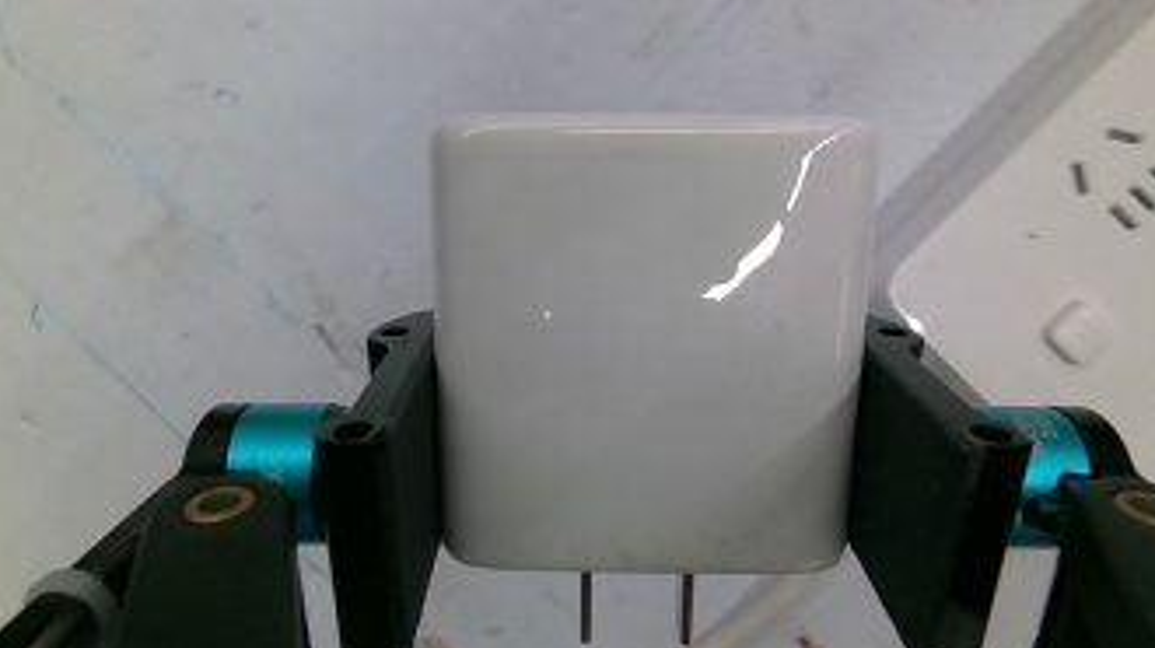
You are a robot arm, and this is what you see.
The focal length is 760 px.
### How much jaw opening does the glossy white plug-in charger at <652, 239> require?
Best guess: 4.8 centimetres.

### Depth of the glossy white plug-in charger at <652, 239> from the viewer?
Somewhere near 8.4 centimetres.

